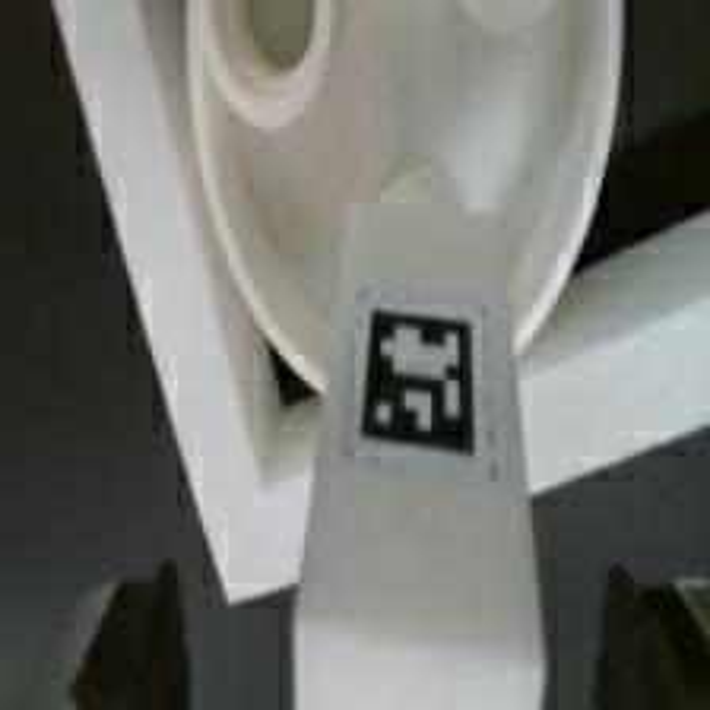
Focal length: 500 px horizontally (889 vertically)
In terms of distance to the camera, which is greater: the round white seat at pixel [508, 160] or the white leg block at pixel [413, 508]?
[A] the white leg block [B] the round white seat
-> [B] the round white seat
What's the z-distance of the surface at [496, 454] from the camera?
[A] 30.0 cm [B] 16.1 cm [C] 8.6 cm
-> [C] 8.6 cm
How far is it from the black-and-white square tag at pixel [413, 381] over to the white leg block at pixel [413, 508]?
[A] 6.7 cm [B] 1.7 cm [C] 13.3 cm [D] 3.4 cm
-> [B] 1.7 cm
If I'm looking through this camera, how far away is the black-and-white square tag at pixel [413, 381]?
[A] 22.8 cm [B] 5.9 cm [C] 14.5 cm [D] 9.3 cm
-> [D] 9.3 cm
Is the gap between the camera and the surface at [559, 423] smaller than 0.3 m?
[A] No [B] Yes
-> [B] Yes
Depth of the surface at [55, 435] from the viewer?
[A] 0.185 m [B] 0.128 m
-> [A] 0.185 m
